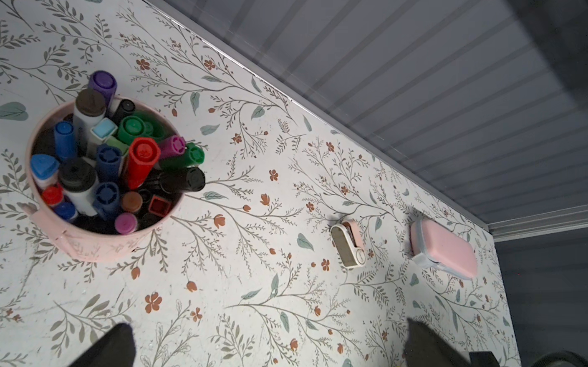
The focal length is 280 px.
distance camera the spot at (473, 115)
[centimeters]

53.7cm.

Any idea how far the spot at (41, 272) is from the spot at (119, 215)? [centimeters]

14.6cm.

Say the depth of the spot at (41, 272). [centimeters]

21.5cm.

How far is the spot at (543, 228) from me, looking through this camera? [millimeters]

766mm.

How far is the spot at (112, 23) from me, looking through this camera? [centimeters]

31.6cm.

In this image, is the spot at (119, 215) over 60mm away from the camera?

Yes.

